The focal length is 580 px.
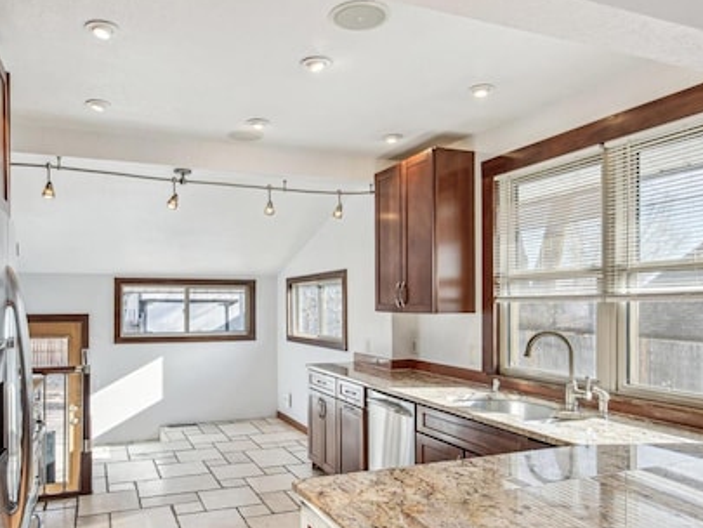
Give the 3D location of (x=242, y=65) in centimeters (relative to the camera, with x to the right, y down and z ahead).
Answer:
(-50, -89, 267)

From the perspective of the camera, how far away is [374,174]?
4.50 meters

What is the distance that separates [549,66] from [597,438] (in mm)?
1678

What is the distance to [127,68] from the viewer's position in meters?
2.68

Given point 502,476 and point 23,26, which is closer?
point 502,476

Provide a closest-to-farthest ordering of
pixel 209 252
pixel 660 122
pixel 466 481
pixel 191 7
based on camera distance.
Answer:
pixel 466 481
pixel 191 7
pixel 660 122
pixel 209 252

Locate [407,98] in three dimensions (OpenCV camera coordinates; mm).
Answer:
(288, -874, 3190)

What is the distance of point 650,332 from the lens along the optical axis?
2.88 metres

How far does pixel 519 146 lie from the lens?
3628 mm

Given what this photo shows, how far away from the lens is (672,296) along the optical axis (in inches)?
106

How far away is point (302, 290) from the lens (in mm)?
6773

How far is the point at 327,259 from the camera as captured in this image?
5996mm

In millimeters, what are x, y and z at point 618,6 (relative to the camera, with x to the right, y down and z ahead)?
(588, -566, 1369)

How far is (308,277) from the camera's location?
642cm

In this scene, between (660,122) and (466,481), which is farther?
(660,122)

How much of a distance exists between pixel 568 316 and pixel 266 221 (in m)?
3.31

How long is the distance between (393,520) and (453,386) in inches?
95.1

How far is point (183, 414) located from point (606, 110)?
545 cm

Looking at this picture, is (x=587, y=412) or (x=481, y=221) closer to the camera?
(x=587, y=412)

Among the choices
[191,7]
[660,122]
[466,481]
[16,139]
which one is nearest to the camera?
[466,481]

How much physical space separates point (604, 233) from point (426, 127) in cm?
128

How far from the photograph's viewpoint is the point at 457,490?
5.03 ft

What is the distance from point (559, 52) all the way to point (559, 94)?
0.58 meters
